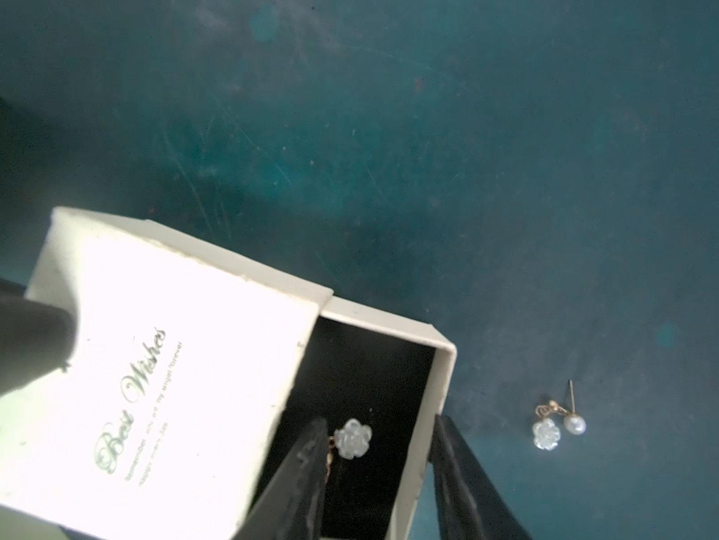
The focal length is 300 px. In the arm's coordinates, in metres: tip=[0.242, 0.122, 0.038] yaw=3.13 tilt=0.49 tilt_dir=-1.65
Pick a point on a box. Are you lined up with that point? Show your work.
Box: at (135, 447)
Where the gripper would land: (365, 398)
Error right in the picture ≈ -0.066 m
Error up in the picture ≈ 0.002 m
Picture right, in the arm's axes = (cos(yaw), sin(yaw)) = (cos(3.13), sin(3.13)) = (-1.000, 0.012)
Picture up, in the arm's axes = (-sin(yaw), cos(yaw)) = (-0.012, -1.000)
Move = error right · picture right + error up · picture up = -0.066 · (-1.000, 0.012) + 0.002 · (-0.012, -1.000) = (0.066, -0.003) m
Target = tip + move = (0.242, 0.122) + (0.066, -0.003) = (0.308, 0.119) m
Distance to move = √(0.066² + (-0.003)²) = 0.066 m
Lined up (within 0.02 m)? 0.066 ≥ 0.02, so no
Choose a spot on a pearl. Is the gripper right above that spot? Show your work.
Pearl: at (575, 424)
Where the gripper would land: (365, 398)
Error right in the picture ≈ 0.089 m
Error up in the picture ≈ -0.011 m
Picture right, in the arm's axes = (cos(yaw), sin(yaw)) = (cos(3.13), sin(3.13)) = (-1.000, 0.012)
Picture up, in the arm's axes = (-sin(yaw), cos(yaw)) = (-0.012, -1.000)
Move = error right · picture right + error up · picture up = 0.089 · (-1.000, 0.012) + (-0.011) · (-0.012, -1.000) = (-0.089, 0.012) m
Target = tip + move = (0.242, 0.122) + (-0.089, 0.012) = (0.153, 0.134) m
Distance to move = √((-0.089)² + 0.012²) = 0.090 m
Lined up (within 0.02 m)? 0.090 ≥ 0.02, so no
